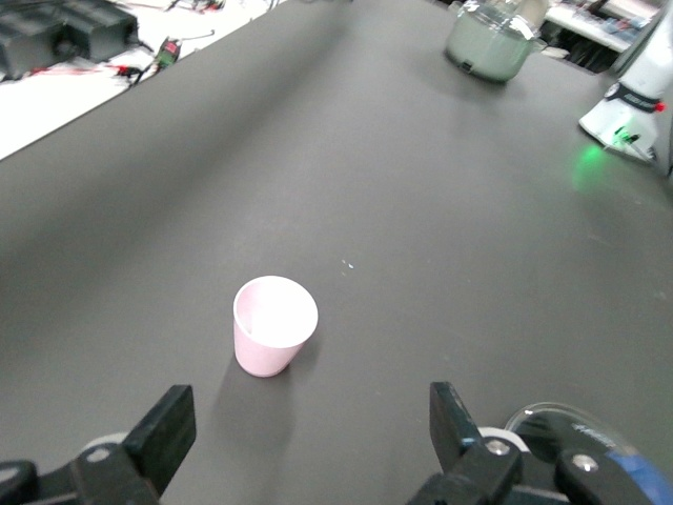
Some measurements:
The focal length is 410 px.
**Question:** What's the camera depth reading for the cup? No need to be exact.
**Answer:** 0.41 metres

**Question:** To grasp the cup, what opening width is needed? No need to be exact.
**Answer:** 0.07 metres

